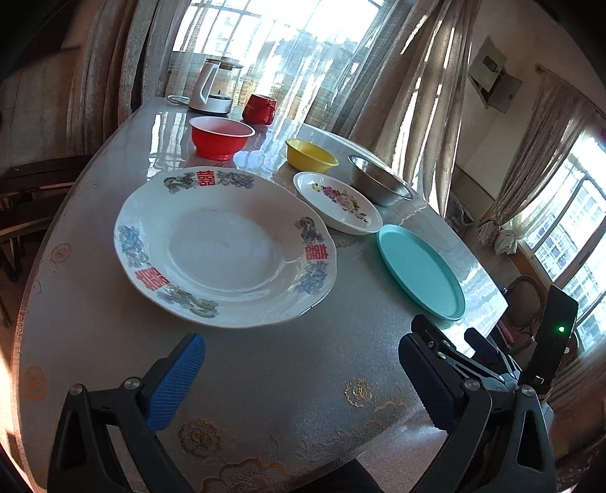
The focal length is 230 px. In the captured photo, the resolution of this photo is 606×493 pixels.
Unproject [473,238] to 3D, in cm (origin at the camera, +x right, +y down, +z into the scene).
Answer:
(174.4, -26.1, 188.1)

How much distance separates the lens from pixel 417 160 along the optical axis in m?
1.107

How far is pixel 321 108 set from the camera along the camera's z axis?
1059mm

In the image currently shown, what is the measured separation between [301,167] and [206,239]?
28.5cm

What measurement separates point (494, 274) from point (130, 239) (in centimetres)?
254.5

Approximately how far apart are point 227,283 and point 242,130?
320 millimetres

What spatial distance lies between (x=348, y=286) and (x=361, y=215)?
0.578 feet

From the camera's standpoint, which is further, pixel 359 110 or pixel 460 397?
pixel 359 110

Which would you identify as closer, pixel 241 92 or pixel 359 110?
pixel 241 92

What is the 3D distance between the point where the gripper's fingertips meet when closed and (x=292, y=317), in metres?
0.020

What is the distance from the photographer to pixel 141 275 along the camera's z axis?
12.5cm

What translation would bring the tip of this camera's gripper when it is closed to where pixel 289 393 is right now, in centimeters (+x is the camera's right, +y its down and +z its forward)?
(-0.8, 5.8, 1.9)

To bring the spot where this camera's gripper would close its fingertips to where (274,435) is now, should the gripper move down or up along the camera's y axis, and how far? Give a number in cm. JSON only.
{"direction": "down", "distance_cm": 7.8}

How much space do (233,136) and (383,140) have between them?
3.582 ft

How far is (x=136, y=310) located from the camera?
0.459ft

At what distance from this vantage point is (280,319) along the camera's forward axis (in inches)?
5.70

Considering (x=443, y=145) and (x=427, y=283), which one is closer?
(x=427, y=283)

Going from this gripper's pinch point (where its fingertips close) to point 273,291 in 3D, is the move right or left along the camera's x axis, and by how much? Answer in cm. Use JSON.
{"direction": "left", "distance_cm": 2.2}

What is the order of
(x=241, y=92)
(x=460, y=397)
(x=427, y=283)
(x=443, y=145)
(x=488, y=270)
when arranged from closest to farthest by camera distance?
(x=460, y=397)
(x=427, y=283)
(x=241, y=92)
(x=443, y=145)
(x=488, y=270)

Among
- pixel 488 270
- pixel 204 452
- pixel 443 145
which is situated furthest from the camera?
pixel 488 270

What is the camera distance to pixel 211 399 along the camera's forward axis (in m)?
0.125

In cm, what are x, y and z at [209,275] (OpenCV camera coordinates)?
(-7.5, 0.9, 18.0)

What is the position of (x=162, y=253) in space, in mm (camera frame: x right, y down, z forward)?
(-113, -9, 165)

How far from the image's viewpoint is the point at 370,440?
0.141 metres

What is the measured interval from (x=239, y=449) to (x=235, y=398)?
3.6 cm

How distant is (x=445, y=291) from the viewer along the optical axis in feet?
1.140

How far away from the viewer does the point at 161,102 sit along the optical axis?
0.492m
